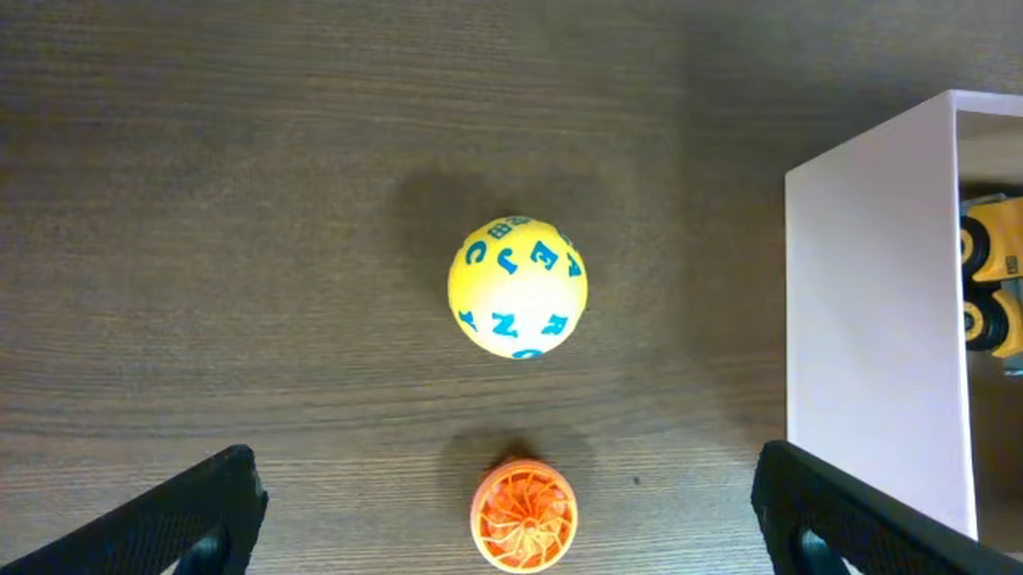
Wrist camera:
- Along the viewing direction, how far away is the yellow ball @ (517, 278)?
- 8.7 inches
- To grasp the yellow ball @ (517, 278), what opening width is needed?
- 2.5 inches
